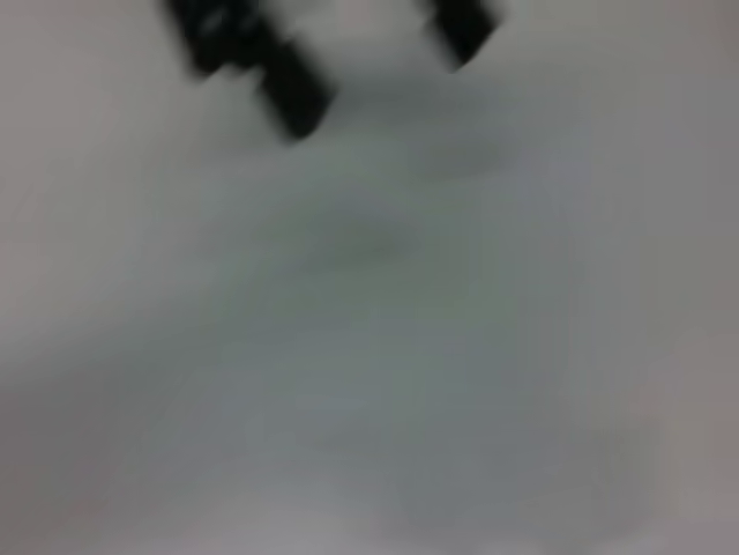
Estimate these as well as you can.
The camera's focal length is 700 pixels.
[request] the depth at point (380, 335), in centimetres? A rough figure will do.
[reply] 25
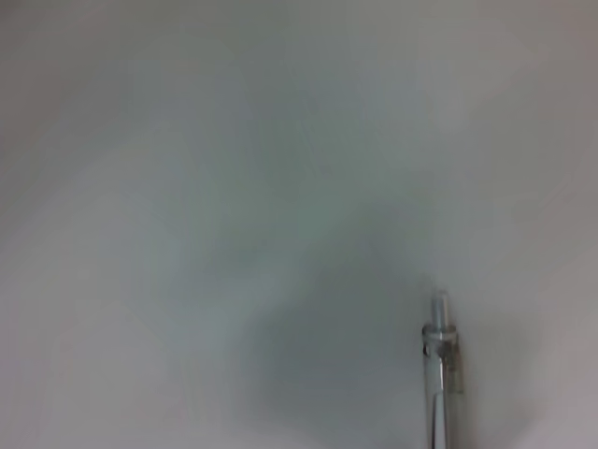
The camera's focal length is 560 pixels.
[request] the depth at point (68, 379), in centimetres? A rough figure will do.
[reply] 19
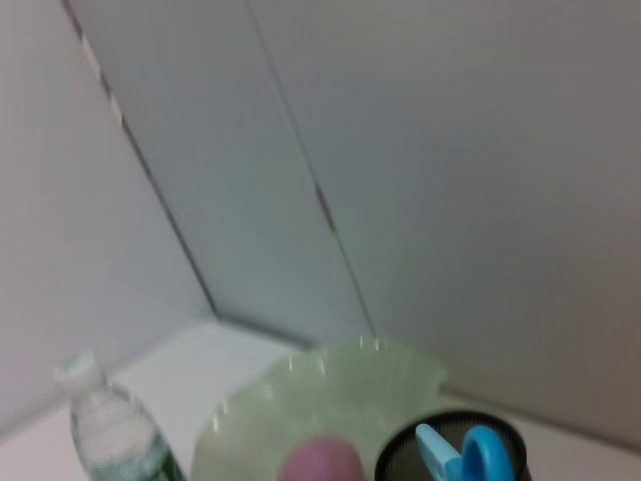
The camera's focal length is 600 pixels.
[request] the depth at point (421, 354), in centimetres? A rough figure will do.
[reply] 52
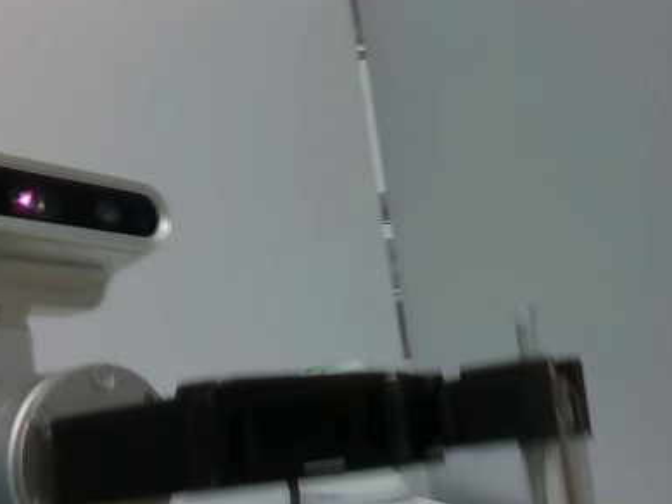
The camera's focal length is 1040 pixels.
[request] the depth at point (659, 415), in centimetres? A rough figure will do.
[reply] 64
